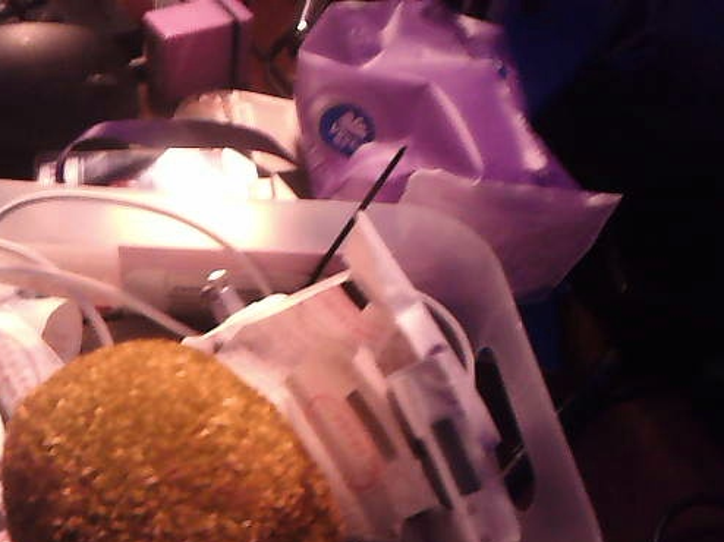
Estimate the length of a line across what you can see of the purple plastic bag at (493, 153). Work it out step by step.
Real size ≈ 15.7 cm
Edge pixels: (298, 56), (610, 212)
Size in pixels = sqrt((610 - 298)^2 + (212 - 56)^2) = 349 px
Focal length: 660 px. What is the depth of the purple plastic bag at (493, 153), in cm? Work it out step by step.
Depth = focal length * real size / size in pixels = 660 * 15.7 / 349 = 29.7 cm
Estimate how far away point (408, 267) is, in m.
0.25
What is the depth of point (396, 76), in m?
0.28
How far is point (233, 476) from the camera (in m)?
0.12
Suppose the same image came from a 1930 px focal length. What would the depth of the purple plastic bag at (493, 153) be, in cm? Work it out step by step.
Depth = focal length * real size / size in pixels = 1930 * 15.7 / 349 = 86.8 cm
